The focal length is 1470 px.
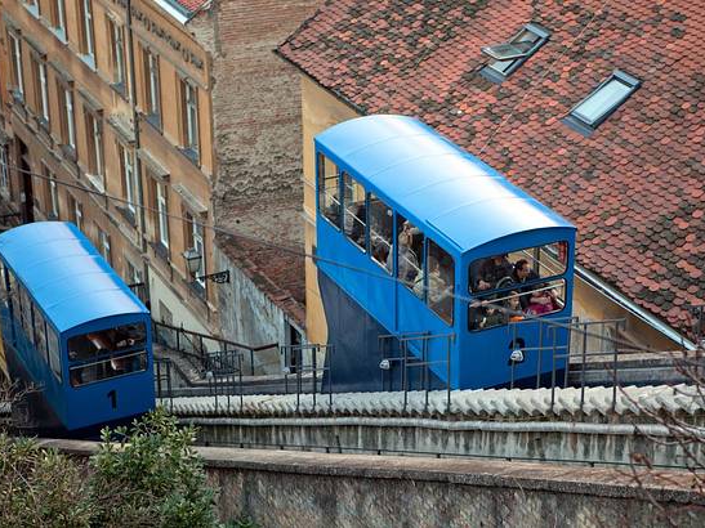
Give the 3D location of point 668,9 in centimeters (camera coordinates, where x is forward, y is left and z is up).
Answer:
(2306, -498, 402)

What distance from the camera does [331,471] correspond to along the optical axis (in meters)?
17.6

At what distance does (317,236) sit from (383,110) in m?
2.75

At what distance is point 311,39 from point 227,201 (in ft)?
17.3

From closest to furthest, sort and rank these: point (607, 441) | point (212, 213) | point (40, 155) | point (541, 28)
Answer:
point (607, 441) → point (541, 28) → point (212, 213) → point (40, 155)

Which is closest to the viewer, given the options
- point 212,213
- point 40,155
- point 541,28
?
point 541,28

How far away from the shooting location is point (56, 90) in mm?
38147

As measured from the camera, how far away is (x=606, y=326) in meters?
20.6

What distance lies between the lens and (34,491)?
616 inches

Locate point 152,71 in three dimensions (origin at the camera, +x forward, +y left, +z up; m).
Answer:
(32.19, 4.38, 4.22)

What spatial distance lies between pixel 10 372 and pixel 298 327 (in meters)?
5.48

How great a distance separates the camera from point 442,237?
18751mm

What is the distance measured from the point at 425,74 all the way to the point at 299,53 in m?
2.64

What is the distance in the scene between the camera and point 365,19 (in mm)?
26437

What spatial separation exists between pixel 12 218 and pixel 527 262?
86.6 ft

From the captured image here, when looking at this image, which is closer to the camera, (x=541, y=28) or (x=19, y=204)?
(x=541, y=28)

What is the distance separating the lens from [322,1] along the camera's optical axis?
29.6m

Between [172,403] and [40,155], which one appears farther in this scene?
[40,155]

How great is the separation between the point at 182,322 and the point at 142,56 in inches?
239

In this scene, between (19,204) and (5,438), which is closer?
(5,438)

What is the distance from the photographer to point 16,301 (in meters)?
26.6

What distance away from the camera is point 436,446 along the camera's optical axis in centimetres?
1877

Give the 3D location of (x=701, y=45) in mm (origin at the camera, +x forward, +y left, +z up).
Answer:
(22004, -5262, 3291)
